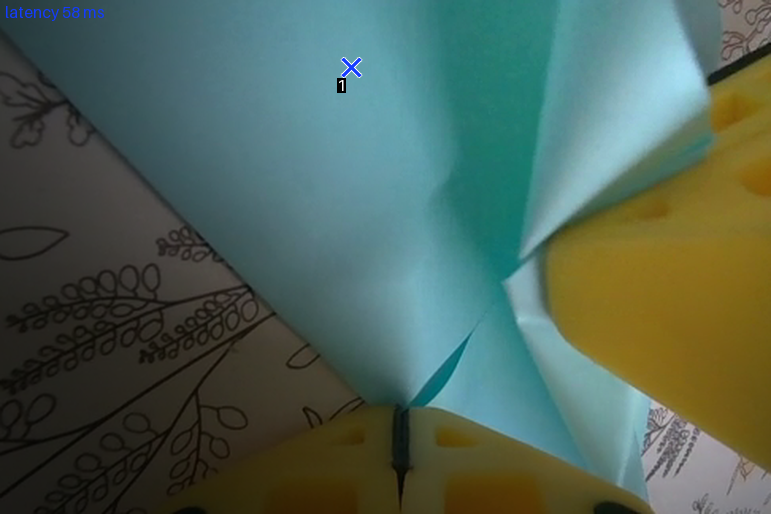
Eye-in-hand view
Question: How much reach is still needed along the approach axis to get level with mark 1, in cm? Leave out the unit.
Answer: 0.8

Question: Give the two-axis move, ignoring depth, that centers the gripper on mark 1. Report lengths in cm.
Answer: left 0.6; up 5.4

